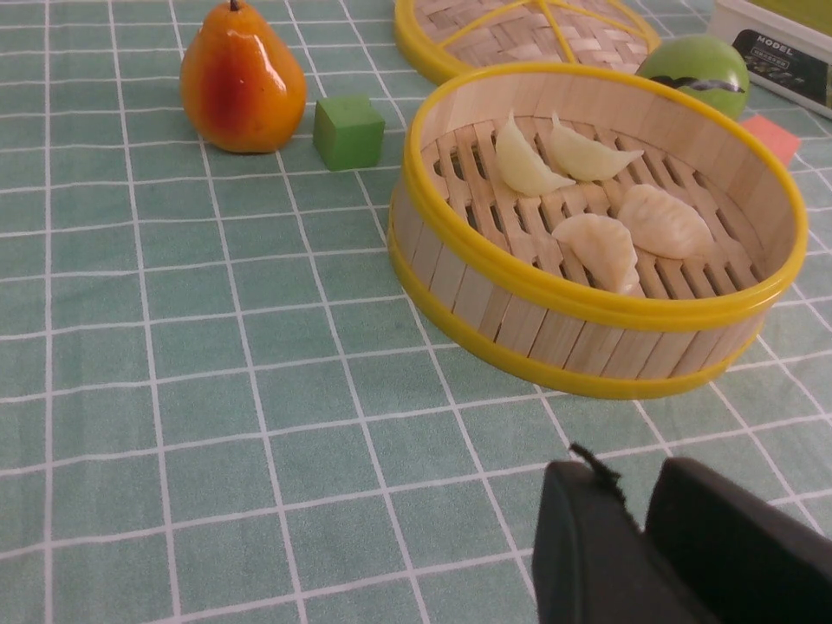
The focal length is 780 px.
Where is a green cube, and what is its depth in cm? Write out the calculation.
Position in the image: (349, 124)
Endpoints: (345, 96), (352, 168)
Apparent span = √((352 - 345)² + (168 - 96)²) = 72 px
True span ≈ 4.6 cm
Distance = focal length · true span / apparent span = 780 · 4.6 / 72 = 49.8 cm
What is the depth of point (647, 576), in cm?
8.7
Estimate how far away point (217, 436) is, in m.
0.363
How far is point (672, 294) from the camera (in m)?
0.422
